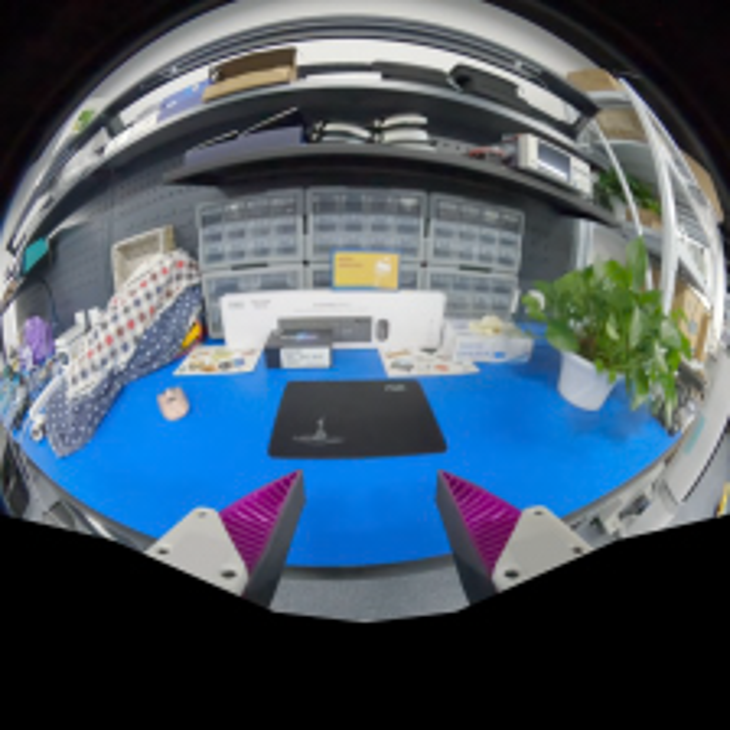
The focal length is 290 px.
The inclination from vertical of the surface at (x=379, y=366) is 90 degrees.
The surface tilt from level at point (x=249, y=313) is 88 degrees.
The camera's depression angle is 29 degrees.
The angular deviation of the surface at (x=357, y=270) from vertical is 1 degree.
